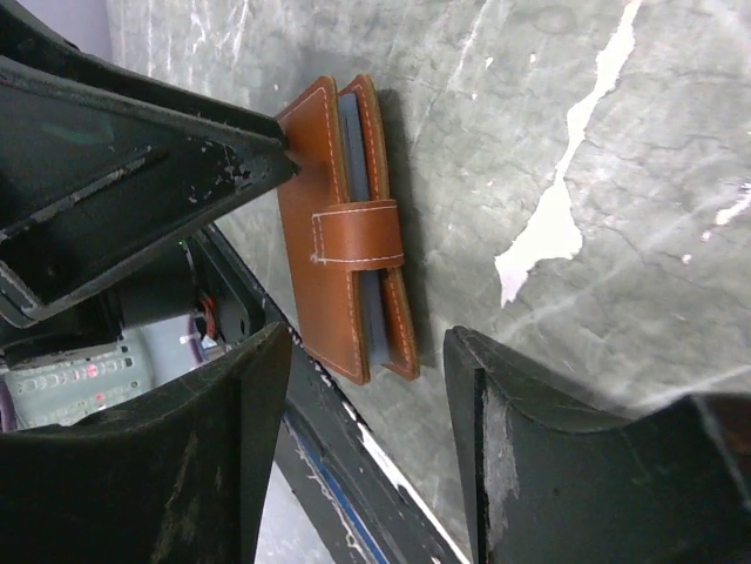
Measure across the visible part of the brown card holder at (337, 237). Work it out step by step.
True size ≈ 10.3 cm
Edge pixels: (317, 80), (367, 381)
Size in the image = sqrt((367 - 317)^2 + (381 - 80)^2) = 305 px
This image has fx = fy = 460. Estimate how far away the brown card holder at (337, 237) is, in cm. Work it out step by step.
Distance = focal length * true size / size in the image = 460 * 10.3 / 305 = 15.5 cm
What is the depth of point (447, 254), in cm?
14.9
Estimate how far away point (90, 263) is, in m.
0.133
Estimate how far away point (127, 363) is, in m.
0.666
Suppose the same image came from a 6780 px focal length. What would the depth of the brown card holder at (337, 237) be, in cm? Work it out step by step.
Distance = focal length * true size / size in the image = 6780 * 10.3 / 305 = 229.0 cm
